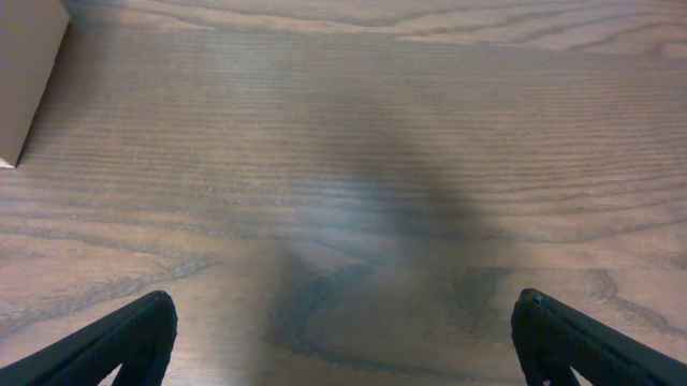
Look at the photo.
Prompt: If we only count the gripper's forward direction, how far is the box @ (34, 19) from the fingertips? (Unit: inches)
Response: about 7 in

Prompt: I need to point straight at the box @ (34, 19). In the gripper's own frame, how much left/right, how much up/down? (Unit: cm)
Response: 20 cm to the left, 8 cm up

